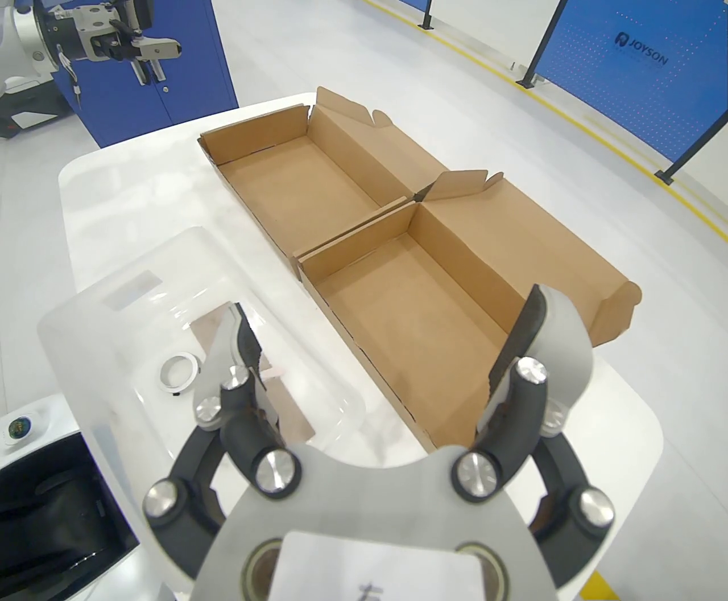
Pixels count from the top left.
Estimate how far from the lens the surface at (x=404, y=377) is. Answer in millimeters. That's 352 mm.
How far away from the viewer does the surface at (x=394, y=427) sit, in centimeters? Looks like 33 cm.
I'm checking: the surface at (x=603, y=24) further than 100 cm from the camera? yep
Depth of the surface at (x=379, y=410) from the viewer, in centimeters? Roughly 34 cm from the viewpoint.
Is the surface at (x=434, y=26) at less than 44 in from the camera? nope
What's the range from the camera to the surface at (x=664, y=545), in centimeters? That's 88 cm.
